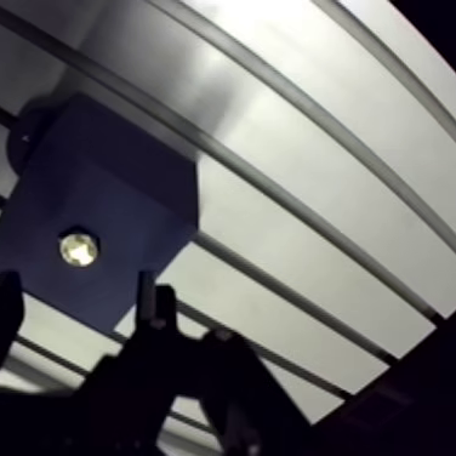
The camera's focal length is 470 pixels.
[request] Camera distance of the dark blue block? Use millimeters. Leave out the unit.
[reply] 186
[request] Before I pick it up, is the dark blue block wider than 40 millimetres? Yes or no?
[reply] Yes
